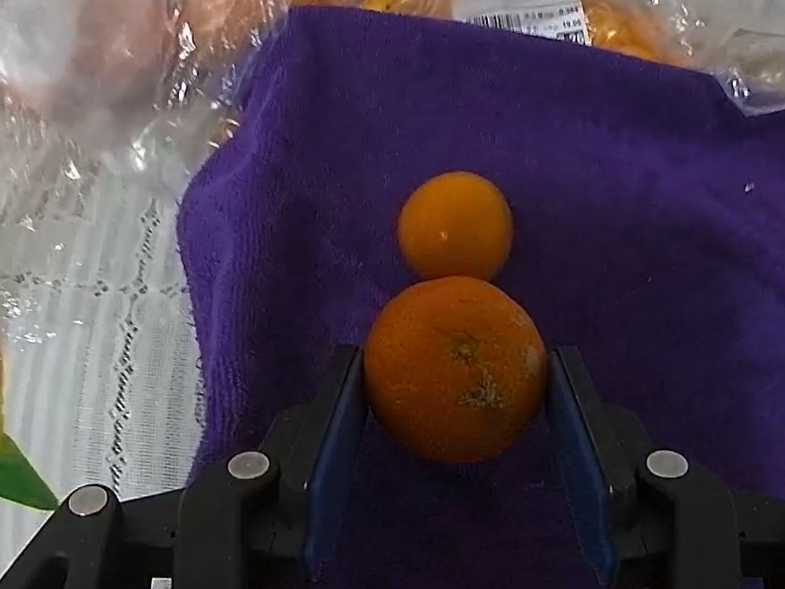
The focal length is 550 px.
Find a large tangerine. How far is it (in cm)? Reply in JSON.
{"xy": [455, 367], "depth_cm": 10.4}
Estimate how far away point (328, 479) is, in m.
0.078
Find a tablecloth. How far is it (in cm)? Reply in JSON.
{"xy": [44, 280], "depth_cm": 13.9}
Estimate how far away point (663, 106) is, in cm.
22.0
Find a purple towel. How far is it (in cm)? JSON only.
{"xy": [644, 172], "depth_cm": 22.0}
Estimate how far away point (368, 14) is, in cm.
18.7
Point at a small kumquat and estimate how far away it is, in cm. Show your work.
Pixel: (455, 223)
Endpoints: (398, 225), (514, 227)
Size in the image = sqrt((514 - 398)^2 + (227 - 225)^2) = 116 px
Real size ≈ 3.3 cm
Distance from the camera = focal length * real size / size in the image = 550 * 3.3 / 116 = 15.6 cm
